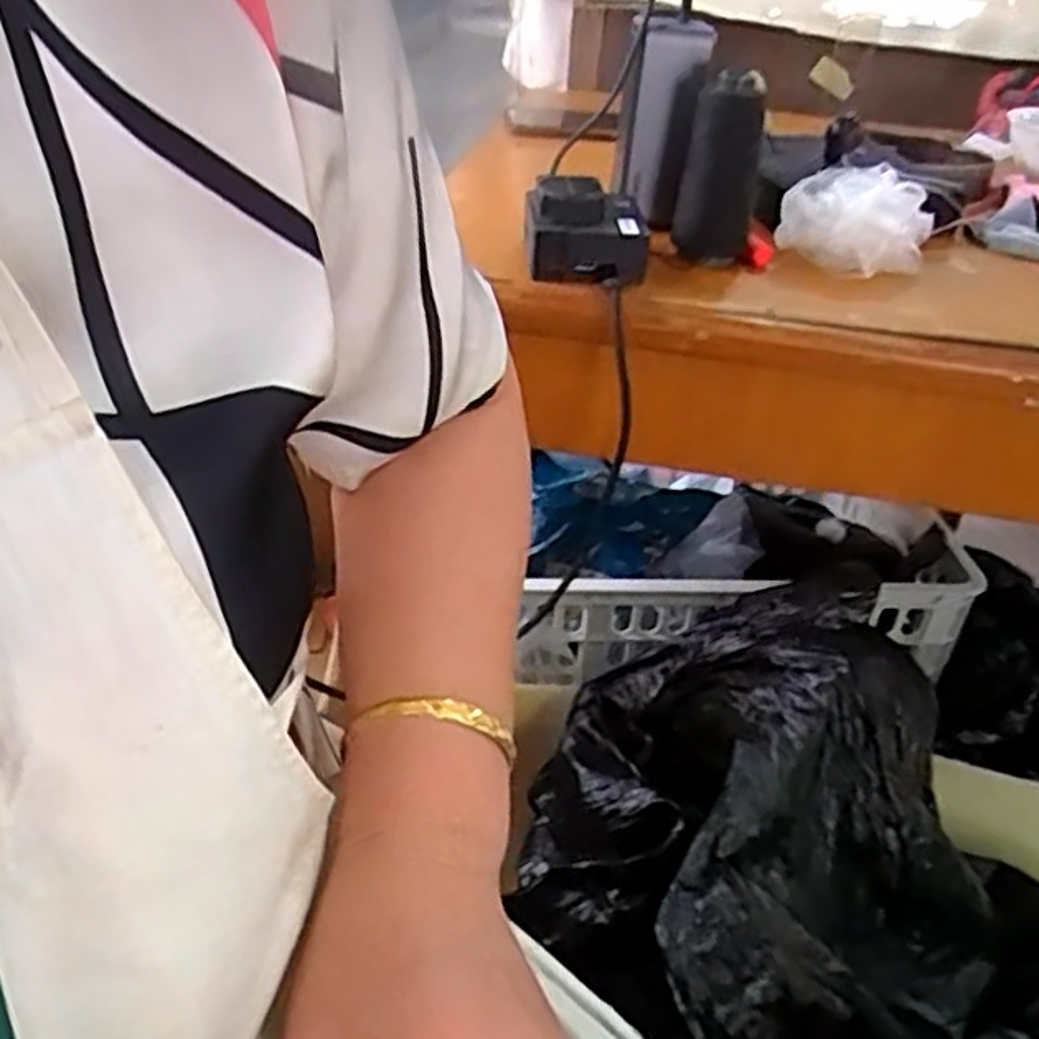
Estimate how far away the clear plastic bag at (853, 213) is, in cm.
63.0
